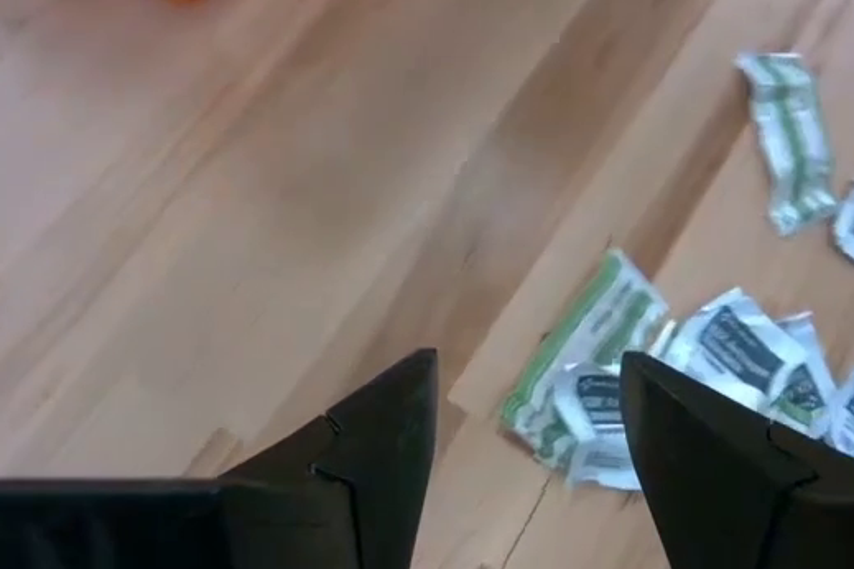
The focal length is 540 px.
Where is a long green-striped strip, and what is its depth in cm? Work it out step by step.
Pixel: (603, 280)
Edges: (502, 416), (618, 256)
Size in the image = sqrt((618 - 502)^2 + (416 - 256)^2) = 198 px
Actual size: about 7.6 cm
Depth = focal length * actual size / size in the image = 540 * 7.6 / 198 = 20.7 cm
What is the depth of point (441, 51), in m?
0.20
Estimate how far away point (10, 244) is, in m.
0.16
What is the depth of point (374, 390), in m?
0.09
